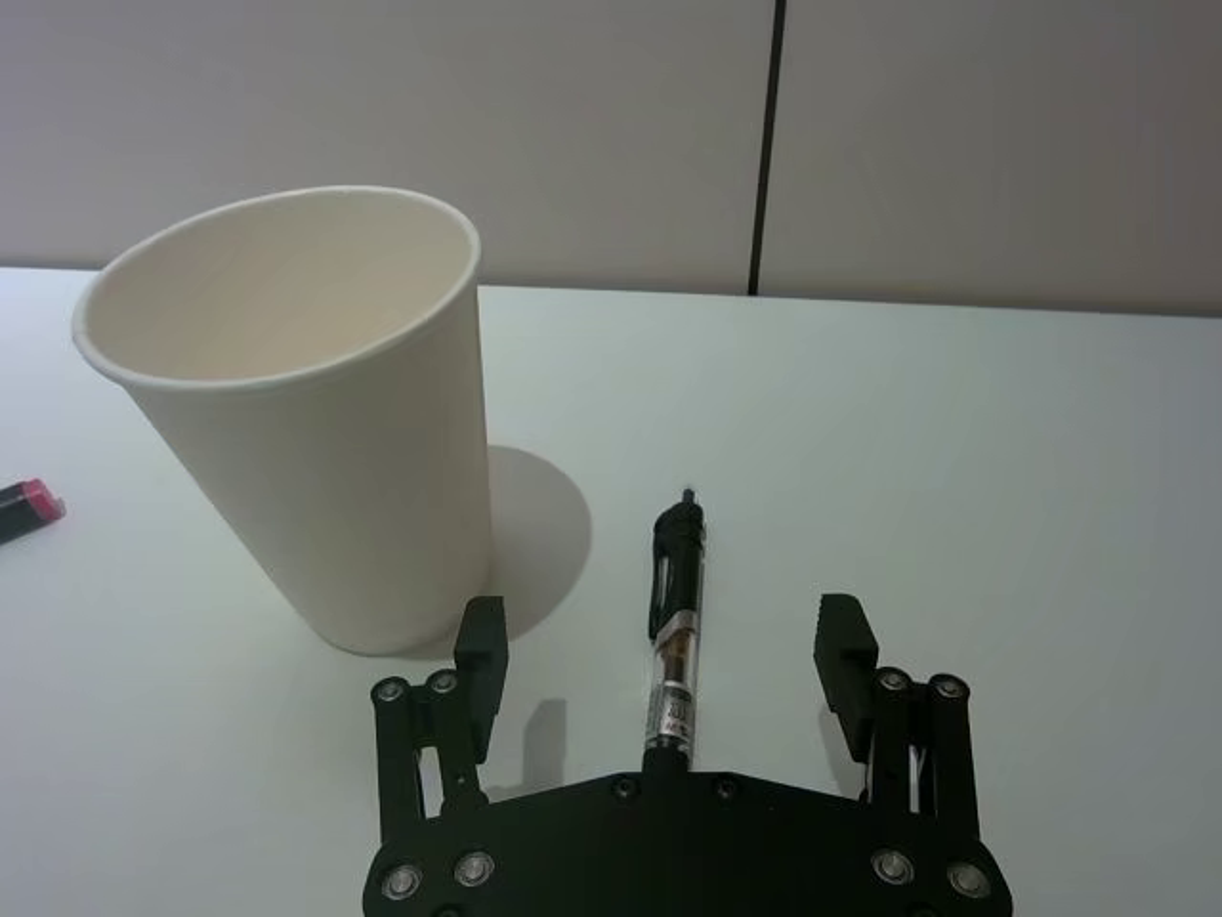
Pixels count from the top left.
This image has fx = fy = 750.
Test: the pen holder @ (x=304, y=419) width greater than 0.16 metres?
Nope.
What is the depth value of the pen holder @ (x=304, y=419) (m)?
About 0.148 metres.
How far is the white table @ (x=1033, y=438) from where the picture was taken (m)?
About 0.285 metres.
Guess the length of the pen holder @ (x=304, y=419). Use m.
About 0.118 metres.
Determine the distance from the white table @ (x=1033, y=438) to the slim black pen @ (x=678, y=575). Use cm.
About 15.8 centimetres.
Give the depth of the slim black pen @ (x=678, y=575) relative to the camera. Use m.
About 0.230 metres.
